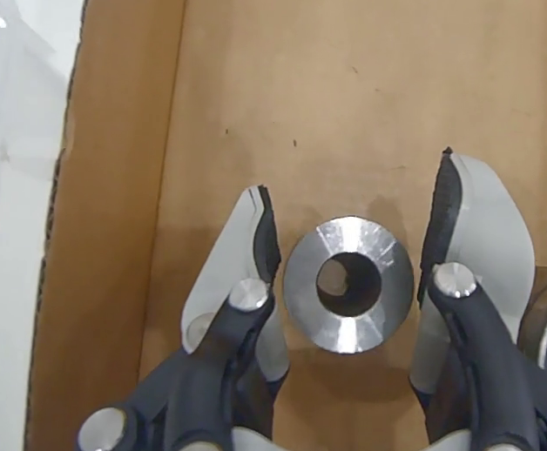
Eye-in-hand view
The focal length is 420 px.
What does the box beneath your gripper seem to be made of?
Brown cardboard

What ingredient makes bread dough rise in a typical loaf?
Yeast

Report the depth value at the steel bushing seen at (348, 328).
11.6 cm.

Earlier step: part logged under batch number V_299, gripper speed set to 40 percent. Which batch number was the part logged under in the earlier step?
The part was logged under batch number V_299.

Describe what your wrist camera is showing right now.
I'm looking down into a cardboard box, with my two gripper fingers open on either side of a shiny metal ring-shaped part. Another round object is partly visible at the right edge, and a pale surface shows outside the box on the left.

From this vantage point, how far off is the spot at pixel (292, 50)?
17.5 cm.

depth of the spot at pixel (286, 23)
17.5 cm.

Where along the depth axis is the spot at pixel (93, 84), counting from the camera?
12.2 cm.

